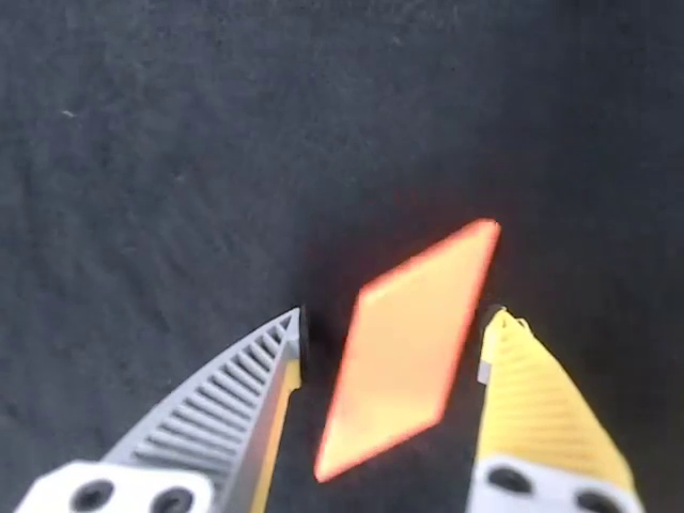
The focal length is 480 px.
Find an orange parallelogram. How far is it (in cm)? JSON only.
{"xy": [412, 320], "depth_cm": 12.0}
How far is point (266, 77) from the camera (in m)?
0.114
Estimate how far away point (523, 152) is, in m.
0.115
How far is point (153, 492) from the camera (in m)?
0.070
